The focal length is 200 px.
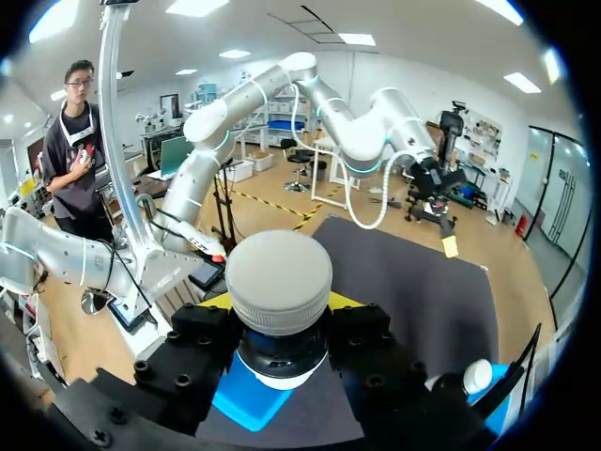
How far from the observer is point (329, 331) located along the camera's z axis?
0.083 m

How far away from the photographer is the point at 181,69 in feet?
12.195

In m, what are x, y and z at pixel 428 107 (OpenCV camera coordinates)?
(2.751, -2.221, 2.731)

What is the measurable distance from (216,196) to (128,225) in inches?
45.78

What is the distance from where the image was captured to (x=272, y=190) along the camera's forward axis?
2.590 m

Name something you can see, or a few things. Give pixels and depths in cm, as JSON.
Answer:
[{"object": "cap", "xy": [280, 280], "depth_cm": 7.3}]

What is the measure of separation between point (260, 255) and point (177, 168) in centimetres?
117.9

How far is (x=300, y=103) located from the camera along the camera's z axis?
12.098 feet

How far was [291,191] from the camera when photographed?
2.583m

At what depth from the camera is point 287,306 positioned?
0.066 metres

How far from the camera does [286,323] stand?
0.069 meters

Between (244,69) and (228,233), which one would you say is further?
(244,69)

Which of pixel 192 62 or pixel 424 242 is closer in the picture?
pixel 424 242

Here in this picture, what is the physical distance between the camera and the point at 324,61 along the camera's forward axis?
3.337m

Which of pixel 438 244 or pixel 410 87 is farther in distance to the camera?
pixel 410 87

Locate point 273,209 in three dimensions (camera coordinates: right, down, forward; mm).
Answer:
(-172, -108, 2175)

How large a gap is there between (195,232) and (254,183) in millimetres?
2334

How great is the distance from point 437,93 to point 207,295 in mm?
4669
